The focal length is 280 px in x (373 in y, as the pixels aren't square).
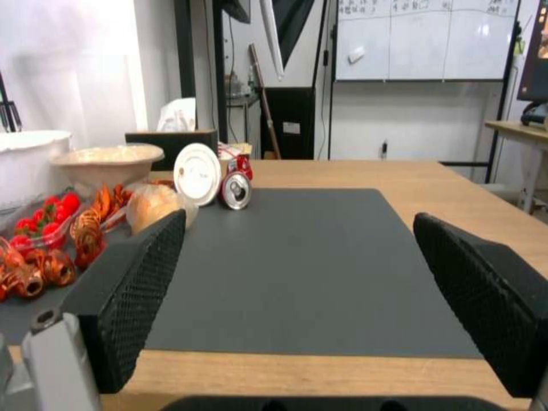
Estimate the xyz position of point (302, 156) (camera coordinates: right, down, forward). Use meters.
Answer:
(0.284, -0.408, 2.886)

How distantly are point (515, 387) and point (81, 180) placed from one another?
63.5 cm

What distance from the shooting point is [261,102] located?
2742 millimetres

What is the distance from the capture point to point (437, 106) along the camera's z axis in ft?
9.248

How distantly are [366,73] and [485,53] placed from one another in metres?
1.000

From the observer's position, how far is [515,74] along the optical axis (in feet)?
7.852

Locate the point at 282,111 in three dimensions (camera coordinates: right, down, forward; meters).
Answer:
(0.074, -0.734, 2.784)

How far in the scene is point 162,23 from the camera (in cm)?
90.5

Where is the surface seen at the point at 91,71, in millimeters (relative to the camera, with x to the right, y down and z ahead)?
(-512, -286, 762)

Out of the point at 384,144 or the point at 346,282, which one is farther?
the point at 384,144

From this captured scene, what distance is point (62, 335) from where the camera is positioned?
58 mm

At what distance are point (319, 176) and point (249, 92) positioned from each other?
1.912m

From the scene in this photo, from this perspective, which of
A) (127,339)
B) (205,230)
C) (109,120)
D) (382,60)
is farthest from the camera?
(382,60)

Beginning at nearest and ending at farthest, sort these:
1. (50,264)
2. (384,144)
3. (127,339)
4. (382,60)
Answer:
(127,339) → (50,264) → (382,60) → (384,144)

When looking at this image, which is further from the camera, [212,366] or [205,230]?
[205,230]

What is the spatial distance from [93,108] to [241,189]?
569 mm

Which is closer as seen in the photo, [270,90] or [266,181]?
[266,181]

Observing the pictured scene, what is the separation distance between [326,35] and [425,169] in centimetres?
206.2

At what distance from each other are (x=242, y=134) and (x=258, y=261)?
6.092 ft

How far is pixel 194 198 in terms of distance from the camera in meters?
0.514

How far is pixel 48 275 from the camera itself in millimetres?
317

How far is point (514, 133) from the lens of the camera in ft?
4.014

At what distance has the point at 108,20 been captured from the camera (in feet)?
2.504
